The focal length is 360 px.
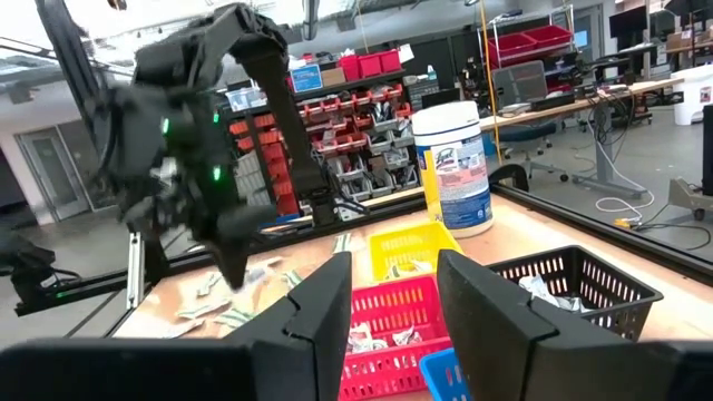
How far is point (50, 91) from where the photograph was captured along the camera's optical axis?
4.167 meters

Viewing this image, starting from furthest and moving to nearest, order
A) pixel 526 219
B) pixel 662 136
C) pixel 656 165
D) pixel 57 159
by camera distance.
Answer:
pixel 57 159 > pixel 662 136 > pixel 656 165 > pixel 526 219

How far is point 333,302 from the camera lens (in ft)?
0.241

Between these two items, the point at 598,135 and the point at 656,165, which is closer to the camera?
the point at 598,135

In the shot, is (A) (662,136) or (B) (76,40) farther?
(A) (662,136)

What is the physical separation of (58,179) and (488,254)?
5.417 m

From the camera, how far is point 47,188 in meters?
4.307

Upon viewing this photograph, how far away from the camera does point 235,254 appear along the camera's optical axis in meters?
0.407

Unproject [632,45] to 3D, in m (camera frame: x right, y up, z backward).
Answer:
(3.185, 1.837, -4.159)

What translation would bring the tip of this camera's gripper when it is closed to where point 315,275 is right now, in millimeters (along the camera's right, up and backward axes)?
(-20, 2, 24)

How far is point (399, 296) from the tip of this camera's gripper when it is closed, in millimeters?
299

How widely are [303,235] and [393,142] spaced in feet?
5.254

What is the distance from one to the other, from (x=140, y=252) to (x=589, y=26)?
5239 millimetres

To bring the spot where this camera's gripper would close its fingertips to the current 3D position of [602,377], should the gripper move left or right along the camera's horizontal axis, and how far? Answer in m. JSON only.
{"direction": "right", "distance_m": 0.019}

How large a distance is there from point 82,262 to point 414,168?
2.914 m

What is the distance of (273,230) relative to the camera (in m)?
0.816

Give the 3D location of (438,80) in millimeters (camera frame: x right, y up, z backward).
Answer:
(970, 1477, -4357)

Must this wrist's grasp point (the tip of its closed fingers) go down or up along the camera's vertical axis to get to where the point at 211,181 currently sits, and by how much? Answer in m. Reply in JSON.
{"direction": "up", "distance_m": 0.041}

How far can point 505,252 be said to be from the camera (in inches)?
20.21

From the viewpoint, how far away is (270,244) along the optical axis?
2.436ft

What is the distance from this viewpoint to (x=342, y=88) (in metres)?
2.213

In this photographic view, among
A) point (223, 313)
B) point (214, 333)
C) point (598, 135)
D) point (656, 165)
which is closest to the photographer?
point (214, 333)

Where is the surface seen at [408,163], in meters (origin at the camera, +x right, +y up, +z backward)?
(0.315, 0.251, -2.271)

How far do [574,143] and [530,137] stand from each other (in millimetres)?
1550

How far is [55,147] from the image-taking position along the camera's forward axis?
4279mm

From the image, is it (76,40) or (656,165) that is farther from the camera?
(656,165)

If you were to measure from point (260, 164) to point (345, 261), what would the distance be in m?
2.685
